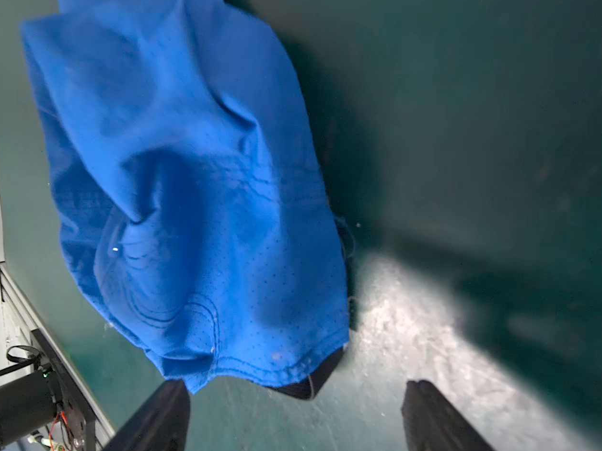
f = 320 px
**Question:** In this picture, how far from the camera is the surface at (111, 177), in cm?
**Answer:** approximately 11 cm

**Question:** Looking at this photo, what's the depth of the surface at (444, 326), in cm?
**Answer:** approximately 12 cm

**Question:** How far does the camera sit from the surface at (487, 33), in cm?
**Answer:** approximately 10 cm

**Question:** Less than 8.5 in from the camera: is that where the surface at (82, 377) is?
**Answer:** no

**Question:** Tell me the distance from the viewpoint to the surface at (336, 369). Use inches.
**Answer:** approximately 6 in

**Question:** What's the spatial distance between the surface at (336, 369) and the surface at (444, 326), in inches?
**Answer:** approximately 2 in

